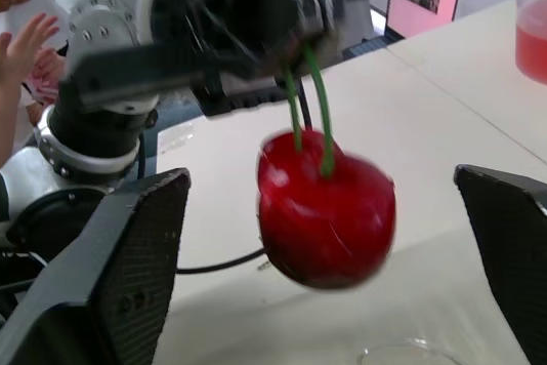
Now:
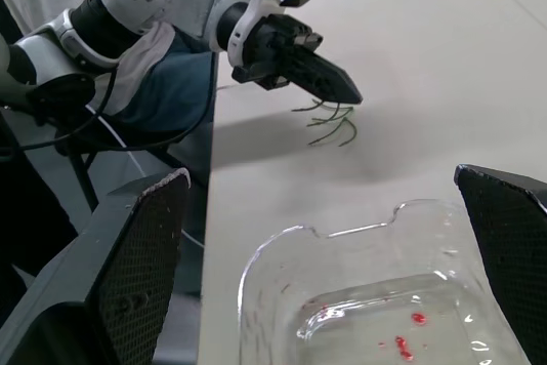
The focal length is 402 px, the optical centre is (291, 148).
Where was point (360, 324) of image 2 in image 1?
out of view
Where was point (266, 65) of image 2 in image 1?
moved
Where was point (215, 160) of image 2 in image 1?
hidden
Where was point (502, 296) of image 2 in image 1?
on the gripper
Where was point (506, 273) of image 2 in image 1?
on the gripper
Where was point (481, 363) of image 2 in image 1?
out of view
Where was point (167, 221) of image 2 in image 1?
on the gripper
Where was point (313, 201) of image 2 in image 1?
[274, 328]
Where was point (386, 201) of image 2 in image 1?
[354, 316]
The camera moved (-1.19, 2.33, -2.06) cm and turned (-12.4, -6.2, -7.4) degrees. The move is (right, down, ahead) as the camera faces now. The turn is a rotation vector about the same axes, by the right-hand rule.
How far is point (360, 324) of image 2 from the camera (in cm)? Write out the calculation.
Same point in image 1: out of view, so can't triangulate
Depth by eye ≈ 28.0 cm
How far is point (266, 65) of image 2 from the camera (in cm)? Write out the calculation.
Same point in image 1: it moved, so can't triangulate
Depth by eye ≈ 34.7 cm
